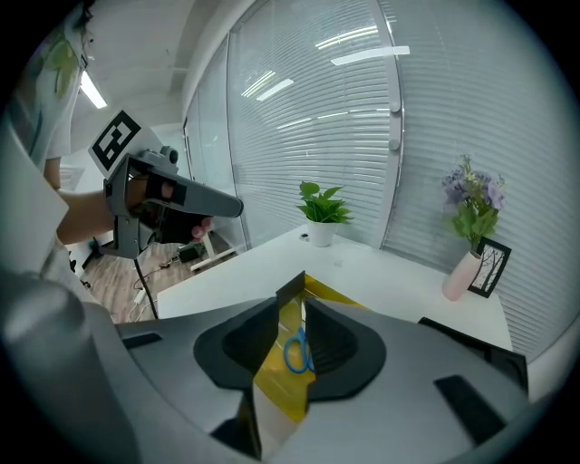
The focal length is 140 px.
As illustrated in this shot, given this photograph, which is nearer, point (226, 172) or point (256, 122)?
point (256, 122)

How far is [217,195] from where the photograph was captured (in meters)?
0.132

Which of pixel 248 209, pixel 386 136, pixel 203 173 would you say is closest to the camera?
pixel 386 136

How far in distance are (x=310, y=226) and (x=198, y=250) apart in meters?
1.889

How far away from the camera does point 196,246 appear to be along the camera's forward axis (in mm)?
1698

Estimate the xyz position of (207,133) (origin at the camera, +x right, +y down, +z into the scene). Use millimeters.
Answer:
(-1018, -1175, 1294)

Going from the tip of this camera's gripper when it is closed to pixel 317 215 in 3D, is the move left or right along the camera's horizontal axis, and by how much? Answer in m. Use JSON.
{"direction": "right", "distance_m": 0.088}

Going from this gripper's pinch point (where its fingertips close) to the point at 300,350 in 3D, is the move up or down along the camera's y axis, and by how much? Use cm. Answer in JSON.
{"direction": "down", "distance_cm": 13.8}

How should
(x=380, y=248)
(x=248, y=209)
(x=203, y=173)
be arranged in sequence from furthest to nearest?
(x=203, y=173) > (x=248, y=209) > (x=380, y=248)

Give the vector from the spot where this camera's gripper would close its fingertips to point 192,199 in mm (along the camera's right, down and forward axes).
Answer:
(-92, -84, 11)

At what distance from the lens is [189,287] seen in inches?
11.68

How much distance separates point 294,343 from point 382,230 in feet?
1.335

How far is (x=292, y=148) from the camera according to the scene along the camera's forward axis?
57.8 centimetres

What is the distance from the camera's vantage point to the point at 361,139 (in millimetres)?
368

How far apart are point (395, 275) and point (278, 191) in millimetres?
663

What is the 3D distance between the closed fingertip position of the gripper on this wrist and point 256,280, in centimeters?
25.1

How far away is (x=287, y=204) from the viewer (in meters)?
0.733

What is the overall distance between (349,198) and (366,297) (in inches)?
13.55

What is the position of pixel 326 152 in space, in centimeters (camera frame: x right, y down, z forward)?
(13.6, -29.9, 47.4)

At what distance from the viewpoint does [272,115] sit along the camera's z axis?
1.894ft

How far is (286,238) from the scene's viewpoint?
0.520 metres

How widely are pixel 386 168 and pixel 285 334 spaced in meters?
0.479

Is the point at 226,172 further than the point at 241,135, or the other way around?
the point at 226,172

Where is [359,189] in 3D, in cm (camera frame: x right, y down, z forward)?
(23.7, -14.2, 43.7)

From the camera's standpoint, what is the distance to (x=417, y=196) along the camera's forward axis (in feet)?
1.006

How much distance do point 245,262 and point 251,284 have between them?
9.6cm
